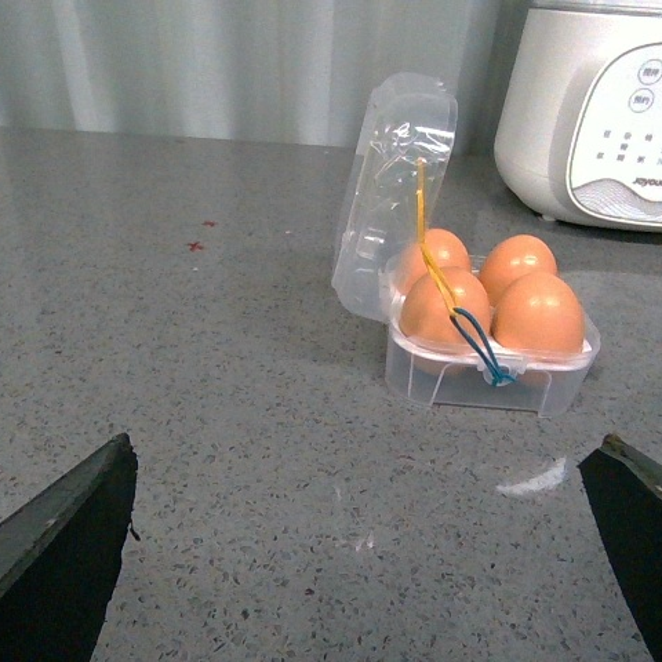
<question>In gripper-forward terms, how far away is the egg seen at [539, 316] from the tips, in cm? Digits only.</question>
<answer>14.2</answer>
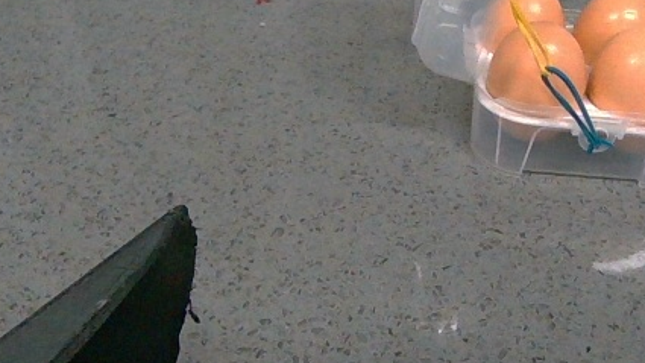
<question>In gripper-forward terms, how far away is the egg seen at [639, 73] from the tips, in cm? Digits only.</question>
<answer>14.4</answer>
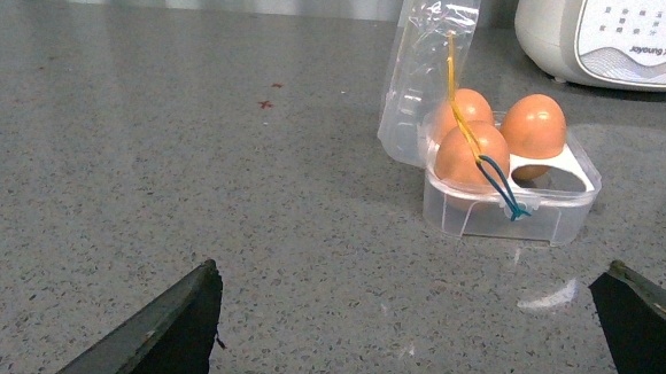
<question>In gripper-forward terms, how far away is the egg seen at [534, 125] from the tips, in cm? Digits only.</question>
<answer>18.7</answer>
